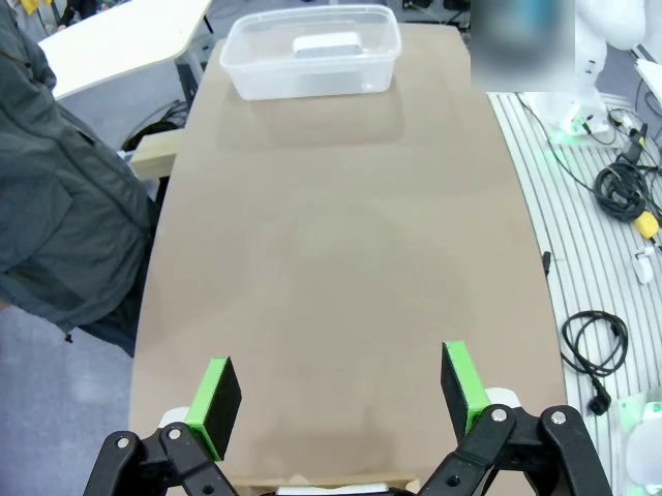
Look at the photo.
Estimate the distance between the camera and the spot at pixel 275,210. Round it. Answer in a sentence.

The camera is separated from the spot at pixel 275,210 by 22 inches.

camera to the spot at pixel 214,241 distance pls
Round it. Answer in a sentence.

Looking through the camera, the spot at pixel 214,241 is about 22 inches away.

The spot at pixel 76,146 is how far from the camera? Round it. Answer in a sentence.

From where the picture was taken, the spot at pixel 76,146 is about 19 inches away.

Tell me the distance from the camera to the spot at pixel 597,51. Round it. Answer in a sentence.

The spot at pixel 597,51 appears at a camera distance of 23 inches.

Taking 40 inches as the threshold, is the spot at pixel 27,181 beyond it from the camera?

No.

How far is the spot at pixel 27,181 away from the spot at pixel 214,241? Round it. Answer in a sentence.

The segment joining the spot at pixel 27,181 and the spot at pixel 214,241 has a length of 12 inches.

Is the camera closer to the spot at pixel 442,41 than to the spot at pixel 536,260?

No.

